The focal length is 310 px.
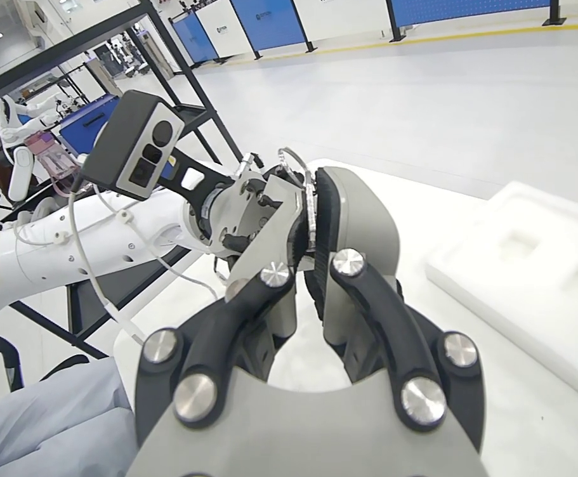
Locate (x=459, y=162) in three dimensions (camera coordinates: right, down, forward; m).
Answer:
(0.850, -0.372, 1.395)

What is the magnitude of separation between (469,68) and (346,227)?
2643 mm

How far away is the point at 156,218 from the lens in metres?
0.333

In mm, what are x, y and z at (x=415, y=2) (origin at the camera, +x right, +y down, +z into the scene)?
(1346, -2555, 2755)

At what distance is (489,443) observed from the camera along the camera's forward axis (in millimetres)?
297

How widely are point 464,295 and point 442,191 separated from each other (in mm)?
228

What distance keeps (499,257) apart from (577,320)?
0.107 m

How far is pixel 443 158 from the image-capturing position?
1.464m

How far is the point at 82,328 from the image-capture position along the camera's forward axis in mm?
1051

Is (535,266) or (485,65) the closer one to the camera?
(535,266)

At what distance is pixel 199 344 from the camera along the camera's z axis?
0.242 feet

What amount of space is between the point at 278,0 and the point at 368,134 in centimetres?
358.9

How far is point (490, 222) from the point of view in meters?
0.403

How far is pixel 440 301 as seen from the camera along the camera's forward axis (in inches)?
16.03

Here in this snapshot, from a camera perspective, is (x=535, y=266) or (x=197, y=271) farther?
(x=197, y=271)

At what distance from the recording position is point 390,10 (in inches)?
118.49

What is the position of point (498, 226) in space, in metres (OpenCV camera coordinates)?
(0.294, -0.014, 0.396)

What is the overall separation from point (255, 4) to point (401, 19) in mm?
2611

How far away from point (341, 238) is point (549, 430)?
35.3 centimetres

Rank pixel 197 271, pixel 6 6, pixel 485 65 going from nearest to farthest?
pixel 197 271 < pixel 485 65 < pixel 6 6

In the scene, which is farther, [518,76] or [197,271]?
[518,76]

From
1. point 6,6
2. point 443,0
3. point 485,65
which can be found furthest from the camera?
point 6,6

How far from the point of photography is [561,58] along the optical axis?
1.586m
